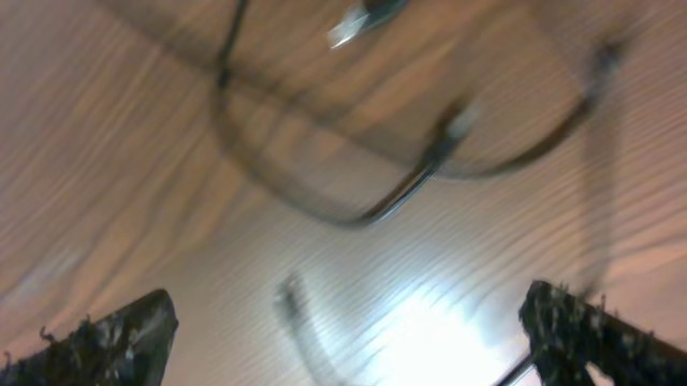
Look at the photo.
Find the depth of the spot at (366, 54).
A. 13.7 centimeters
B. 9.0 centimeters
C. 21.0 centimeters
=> C
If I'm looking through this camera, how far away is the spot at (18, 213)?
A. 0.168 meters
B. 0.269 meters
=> B
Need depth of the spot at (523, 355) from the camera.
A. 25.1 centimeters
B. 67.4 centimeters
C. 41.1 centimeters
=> A
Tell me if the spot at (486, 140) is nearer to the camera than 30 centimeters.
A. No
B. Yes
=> B
